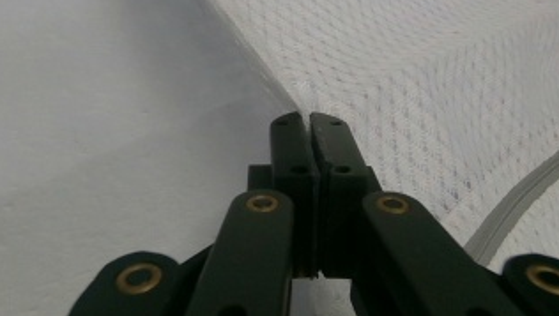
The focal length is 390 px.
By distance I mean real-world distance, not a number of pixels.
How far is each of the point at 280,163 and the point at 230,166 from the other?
0.158 ft

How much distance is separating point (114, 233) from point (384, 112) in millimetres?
103

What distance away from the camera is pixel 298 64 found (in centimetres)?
14.2

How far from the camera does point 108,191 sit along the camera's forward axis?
116mm

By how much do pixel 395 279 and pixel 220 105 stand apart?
9.4cm

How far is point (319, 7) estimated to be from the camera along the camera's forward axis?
0.541ft

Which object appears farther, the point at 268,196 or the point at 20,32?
the point at 20,32

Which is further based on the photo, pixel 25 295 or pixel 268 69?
pixel 268 69

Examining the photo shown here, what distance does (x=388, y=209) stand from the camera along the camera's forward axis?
0.245 feet

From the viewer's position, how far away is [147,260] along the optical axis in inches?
2.53

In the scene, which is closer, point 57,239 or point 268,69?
point 57,239

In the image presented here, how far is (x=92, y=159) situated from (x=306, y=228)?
73 millimetres

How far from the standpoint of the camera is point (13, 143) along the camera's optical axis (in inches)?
4.40

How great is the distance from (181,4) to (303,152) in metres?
0.092

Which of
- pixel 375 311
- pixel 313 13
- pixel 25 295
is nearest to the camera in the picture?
pixel 375 311

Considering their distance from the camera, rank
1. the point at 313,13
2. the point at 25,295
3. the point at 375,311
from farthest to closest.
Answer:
the point at 313,13, the point at 25,295, the point at 375,311

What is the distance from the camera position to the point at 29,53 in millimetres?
122

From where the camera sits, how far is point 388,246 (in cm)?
6.5

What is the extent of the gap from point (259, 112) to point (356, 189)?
63 millimetres

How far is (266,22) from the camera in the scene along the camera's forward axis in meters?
0.148

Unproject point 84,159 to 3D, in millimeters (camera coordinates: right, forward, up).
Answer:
(-59, 116, -1)

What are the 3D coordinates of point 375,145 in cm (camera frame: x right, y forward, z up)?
(3.5, 13.9, 0.4)

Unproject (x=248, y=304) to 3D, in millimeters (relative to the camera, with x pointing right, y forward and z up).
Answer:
(-4, 54, -21)
